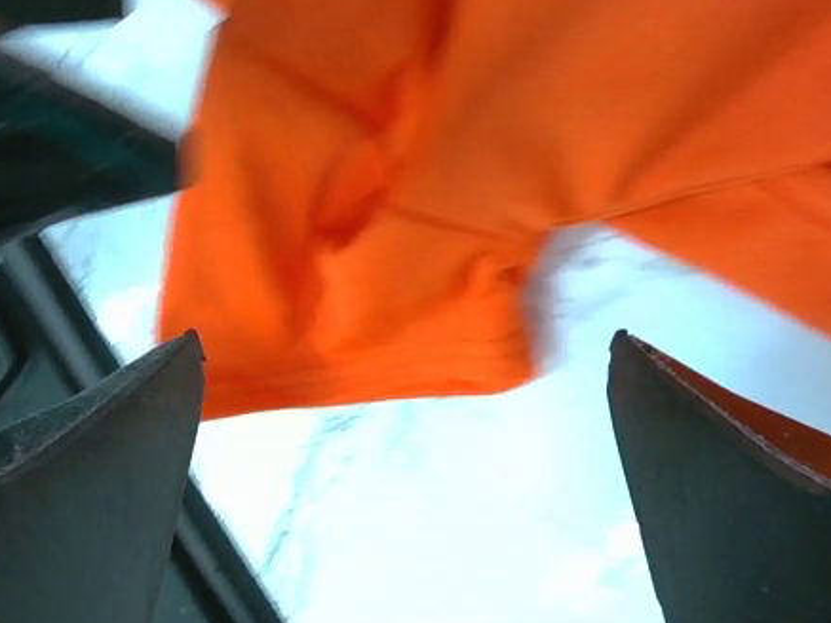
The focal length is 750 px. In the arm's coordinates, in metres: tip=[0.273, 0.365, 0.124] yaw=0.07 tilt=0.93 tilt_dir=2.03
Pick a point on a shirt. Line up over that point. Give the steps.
Shirt: at (662, 25)
Spot straight below the gripper: (559, 306)
Error right in the image ≈ 0.039 m
Error up in the image ≈ 0.076 m
Image right, in the arm's axes = (cos(yaw), sin(yaw)) = (cos(0.07), sin(0.07)) = (0.998, 0.070)
Image up, in the arm's axes = (-sin(yaw), cos(yaw)) = (-0.070, 0.998)
Move = error right × image right + error up × image up = 0.039 × (0.998, 0.070) + 0.076 × (-0.070, 0.998) = (0.034, 0.079) m
New position = tip + move = (0.273, 0.365) + (0.034, 0.079) = (0.307, 0.444) m
Distance to move = √(0.034² + 0.079²) = 0.086 m
Already lined up (within 0.02 m)? 0.086 ≥ 0.02, so no
